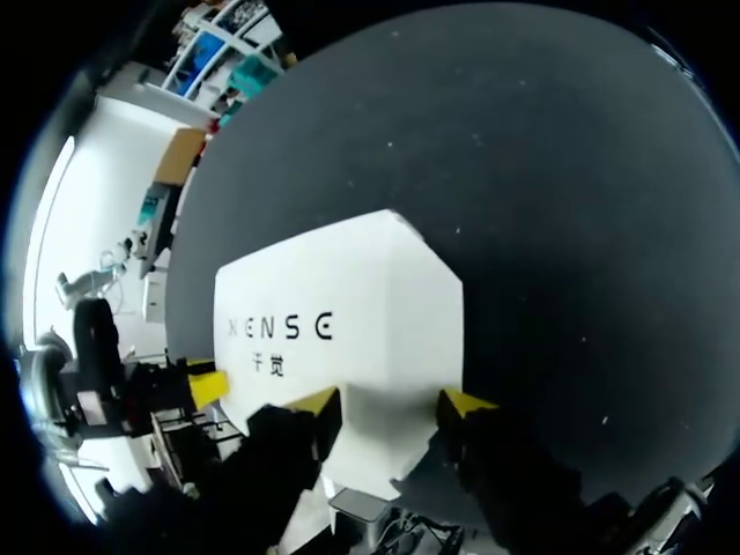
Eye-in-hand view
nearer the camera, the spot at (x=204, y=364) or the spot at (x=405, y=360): the spot at (x=405, y=360)
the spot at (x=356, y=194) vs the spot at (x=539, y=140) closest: the spot at (x=539, y=140)
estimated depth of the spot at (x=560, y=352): 0.109 m
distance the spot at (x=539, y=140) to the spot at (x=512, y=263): 0.099 m
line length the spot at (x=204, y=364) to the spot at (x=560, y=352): 0.292 m
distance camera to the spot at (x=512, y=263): 0.127 m
